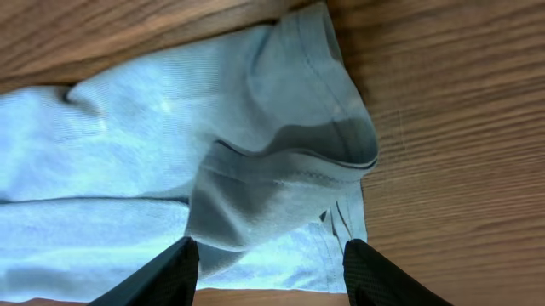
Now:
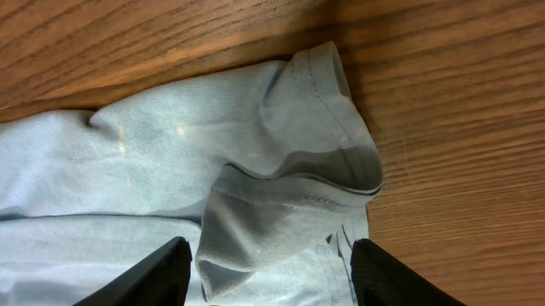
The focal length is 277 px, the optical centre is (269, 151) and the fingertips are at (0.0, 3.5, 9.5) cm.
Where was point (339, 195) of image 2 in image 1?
[332, 170]
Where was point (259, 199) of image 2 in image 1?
[250, 177]
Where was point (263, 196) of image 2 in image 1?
[254, 174]
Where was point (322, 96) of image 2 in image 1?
[312, 62]
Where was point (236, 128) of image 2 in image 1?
[223, 101]
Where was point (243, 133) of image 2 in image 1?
[230, 107]
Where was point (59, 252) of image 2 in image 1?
[47, 238]
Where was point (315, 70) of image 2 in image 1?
[304, 34]
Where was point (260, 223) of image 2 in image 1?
[251, 201]
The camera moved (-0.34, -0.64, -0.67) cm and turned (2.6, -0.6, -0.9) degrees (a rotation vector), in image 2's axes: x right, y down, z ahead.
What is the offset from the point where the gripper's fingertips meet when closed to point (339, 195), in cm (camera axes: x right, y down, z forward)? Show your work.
In image 1: (332, 170)
Lens distortion: small, but there's too little parallax to triangulate reliably
Estimated depth ≈ 12.9 cm
Right of the camera = (x − centre x) × depth / focal length = (339 − 269) × 12.9 / 277 = 3.3 cm
Down from the camera = (y − centre y) × depth / focal length = (195 − 151) × 12.9 / 277 = 2.0 cm
From the fingertips = (right, down, depth) − fingertips = (3.3, 2.0, 12.9) − (0.0, 3.5, 9.5) = (3.3, -1.5, 3.4) cm
Between the fingers? no
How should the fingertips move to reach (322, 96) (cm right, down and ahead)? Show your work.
In image 1: (312, 62)
Lens distortion: small
With the camera's turn undone = (312, 62) rotated by (-2.6, 0.6, 0.9) degrees = (316, 76)
Shift in y = 76 − 96 = -20 px
Pixels from centre = 76 − 151 = -75 px
Depth = (focal length × move down − pixels from centre × move ahead) / shift = (277 × (-0.64) − (-75) × (-0.67)) / (-20) = (-177.28 − 50.25) / (-20) = -227.53 / (-20) = 11.4 cm
Right of the camera = (x − centre x) × depth / focal length = (322 − 269) × 11.4 / 277 = 2.2 cm
Down from the camera = (y − centre y) × depth / focal length = (96 − 151) × 11.4 / 277 = -2.3 cm
From the fingertips = (right, down, depth) − fingertips = (2.2, -2.3, 11.4) − (0.0, 3.5, 9.5) = (2.2, -5.8, 1.9) cm
Between the fingers? no
